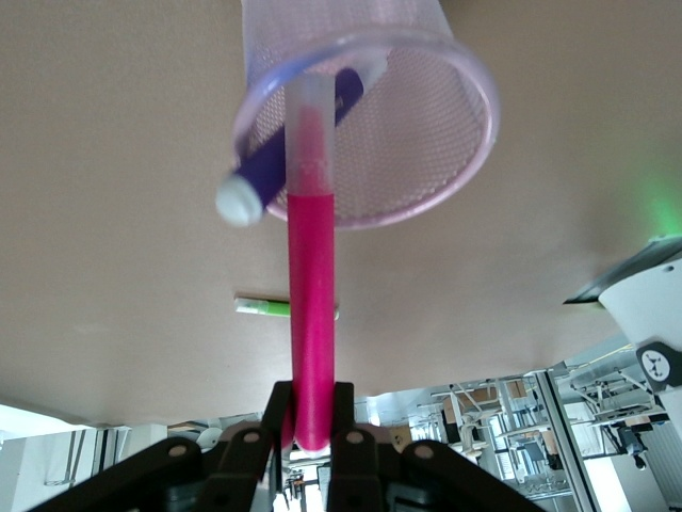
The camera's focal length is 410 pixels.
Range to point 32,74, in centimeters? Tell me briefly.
19.7 cm, roughly.
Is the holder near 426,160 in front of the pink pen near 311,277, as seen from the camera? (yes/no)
No.
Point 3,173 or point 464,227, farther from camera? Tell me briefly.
The farther one is point 464,227.
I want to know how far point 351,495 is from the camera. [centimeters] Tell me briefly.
It's roughly 8.9 cm from the lens.
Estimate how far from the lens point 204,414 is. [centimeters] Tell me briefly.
Around 100.2 cm.
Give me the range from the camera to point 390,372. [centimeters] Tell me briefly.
Looks like 85.8 cm.
